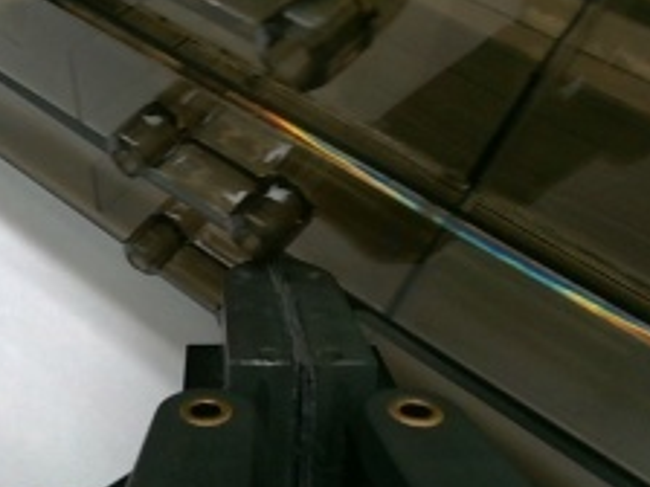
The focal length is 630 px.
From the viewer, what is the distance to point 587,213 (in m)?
0.08

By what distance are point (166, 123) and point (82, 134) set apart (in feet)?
0.11

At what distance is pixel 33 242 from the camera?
15.0cm

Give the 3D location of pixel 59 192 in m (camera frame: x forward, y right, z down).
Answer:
(0.155, -0.069, -0.013)

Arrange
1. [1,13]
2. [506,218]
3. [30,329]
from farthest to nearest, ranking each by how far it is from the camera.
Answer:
1. [30,329]
2. [1,13]
3. [506,218]

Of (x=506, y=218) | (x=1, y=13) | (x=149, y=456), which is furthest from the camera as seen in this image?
(x=1, y=13)

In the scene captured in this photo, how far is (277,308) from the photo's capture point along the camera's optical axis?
3.47 inches

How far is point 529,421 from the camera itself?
9.2cm

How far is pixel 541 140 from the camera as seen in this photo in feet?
0.25

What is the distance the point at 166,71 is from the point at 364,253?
0.149 ft

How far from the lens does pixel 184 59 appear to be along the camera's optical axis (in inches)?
3.89

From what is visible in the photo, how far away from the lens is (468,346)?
107mm

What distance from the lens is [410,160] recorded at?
0.09 m

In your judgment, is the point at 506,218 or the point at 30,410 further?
the point at 30,410

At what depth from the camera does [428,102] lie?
8.1 centimetres

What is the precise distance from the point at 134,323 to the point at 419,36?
0.10 m

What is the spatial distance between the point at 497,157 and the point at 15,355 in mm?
109

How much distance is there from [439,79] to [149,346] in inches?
3.65

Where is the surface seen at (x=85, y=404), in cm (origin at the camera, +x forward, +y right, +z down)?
(13.0, -5.2, 3.5)

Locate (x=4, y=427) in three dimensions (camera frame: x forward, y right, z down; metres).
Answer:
(0.123, -0.068, 0.039)

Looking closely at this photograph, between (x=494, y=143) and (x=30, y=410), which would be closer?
(x=494, y=143)

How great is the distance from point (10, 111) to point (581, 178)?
122 mm

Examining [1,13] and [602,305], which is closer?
[602,305]
